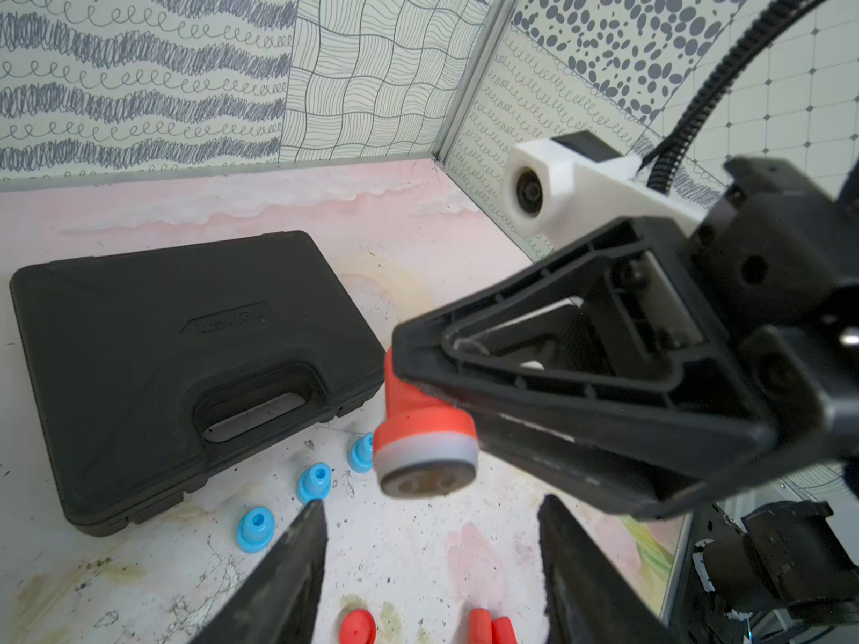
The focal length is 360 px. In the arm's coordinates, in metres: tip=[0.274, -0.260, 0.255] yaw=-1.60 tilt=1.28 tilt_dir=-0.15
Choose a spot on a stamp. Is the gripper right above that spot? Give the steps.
Stamp: pixel (416, 411)
Where the gripper would land: (434, 517)
Offset right in the image ≈ -0.014 m
Offset up in the image ≈ 0.014 m
Image right, in the arm's axes = (cos(yaw), sin(yaw)) = (cos(-1.60), sin(-1.60)) = (-0.029, -1.000)
Image up, in the arm's axes = (-sin(yaw), cos(yaw)) = (1.000, -0.029)
Move = offset right × image right + offset up × image up = -0.014 × (-0.029, -1.000) + 0.014 × (1.000, -0.029) = (0.014, 0.014) m
New position = tip + move = (0.274, -0.260) + (0.014, 0.014) = (0.288, -0.246) m
Length of the move = √(0.014² + 0.014²) = 0.01980 m
Lined up (within 0.02 m)? 0.01980 < 0.02, so yes
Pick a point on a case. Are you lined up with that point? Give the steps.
Case: pixel (176, 357)
Where the gripper would land: (434, 517)
Offset right in the image ≈ -0.135 m
Offset up in the image ≈ 0.134 m
Image right, in the arm's axes = (cos(yaw), sin(yaw)) = (cos(-1.60), sin(-1.60)) = (-0.029, -1.000)
Image up, in the arm's axes = (-sin(yaw), cos(yaw)) = (1.000, -0.029)
Move = offset right × image right + offset up × image up = -0.135 × (-0.029, -1.000) + 0.134 × (1.000, -0.029) = (0.138, 0.131) m
New position = tip + move = (0.274, -0.260) + (0.138, 0.131) = (0.412, -0.129) m
Length of the move = √(0.138² + 0.131²) = 0.190 m
Lined up (within 0.02 m)? 0.190 ≥ 0.02, so no
